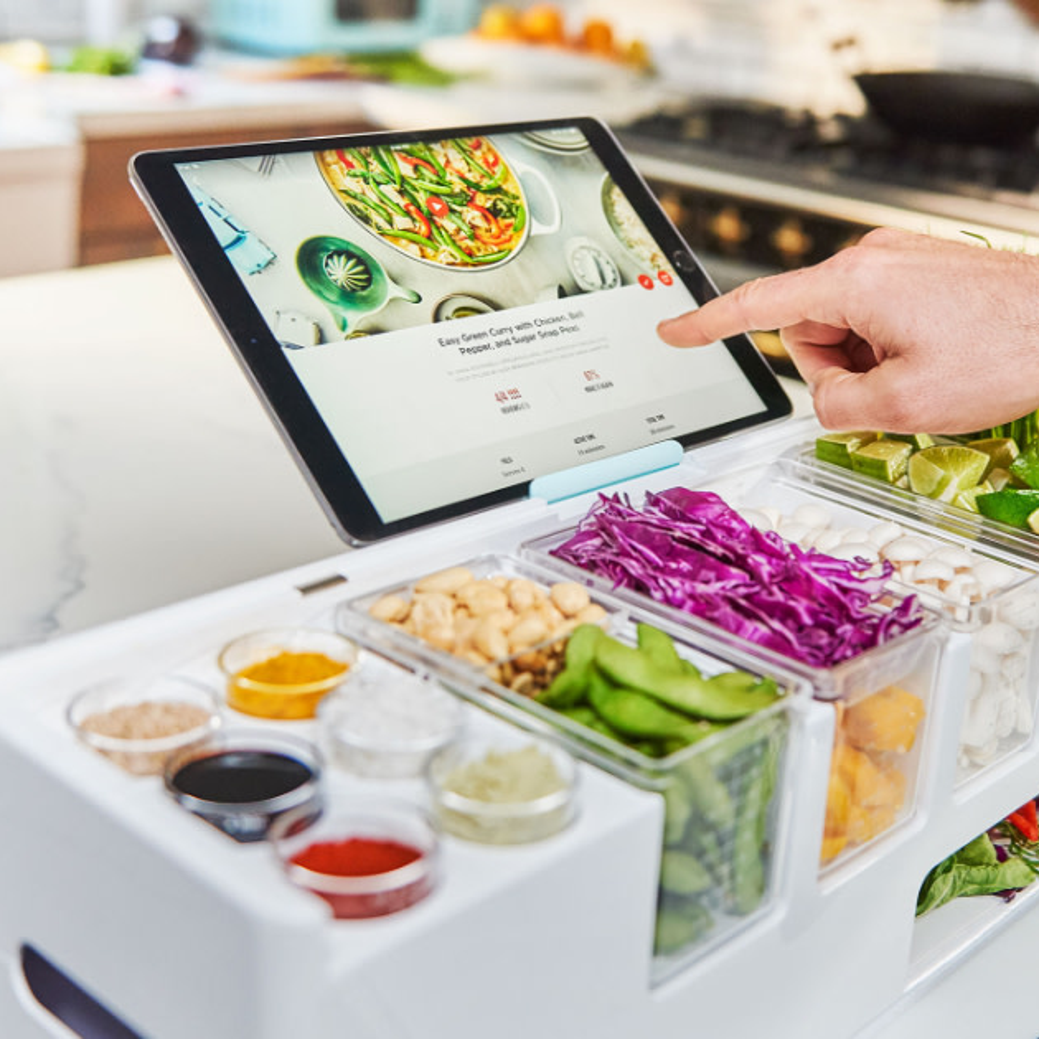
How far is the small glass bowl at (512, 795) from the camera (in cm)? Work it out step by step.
Endpoints: (428, 784), (578, 784)
True span ≈ 5.7 cm
Apparent span = 578 - 428 = 150 px
Focal length ≈ 1550 px
Distance from the camera = focal length · true span / apparent span = 1550 · 5.7 / 150 = 58.9 cm
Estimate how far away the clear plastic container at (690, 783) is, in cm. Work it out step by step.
Endpoints: (355, 600), (685, 965)
True span ≈ 21.7 cm
Apparent span = √((685 - 355)² + (965 - 600)²) = 492 px
Distance from the camera = focal length · true span / apparent span = 1550 · 21.7 / 492 = 68.4 cm
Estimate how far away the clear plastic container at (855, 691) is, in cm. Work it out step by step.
Endpoints: (560, 531), (861, 848)
True span ≈ 21.8 cm
Apparent span = √((861 - 560)² + (848 - 531)²) = 437 px
Distance from the camera = focal length · true span / apparent span = 1550 · 21.8 / 437 = 77.3 cm
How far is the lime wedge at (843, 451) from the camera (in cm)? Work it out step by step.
Endpoints: (816, 439), (877, 438)
True span ≈ 4.2 cm
Apparent span = √((877 - 816)² + (439 - 438)²) = 61 px
Distance from the camera = focal length · true span / apparent span = 1550 · 4.2 / 61 = 106.7 cm
